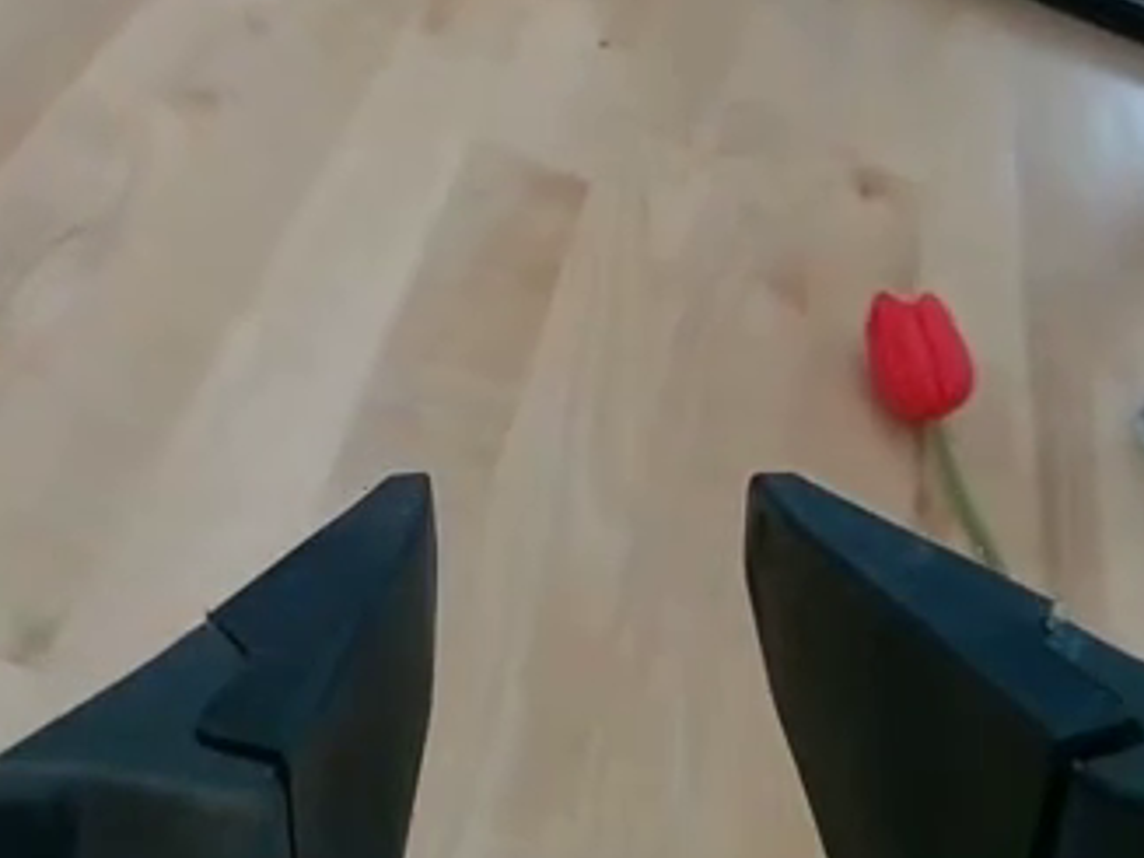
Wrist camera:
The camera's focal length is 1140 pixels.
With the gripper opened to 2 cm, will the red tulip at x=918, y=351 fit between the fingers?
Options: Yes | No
No
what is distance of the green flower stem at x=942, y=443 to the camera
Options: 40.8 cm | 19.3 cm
40.8 cm
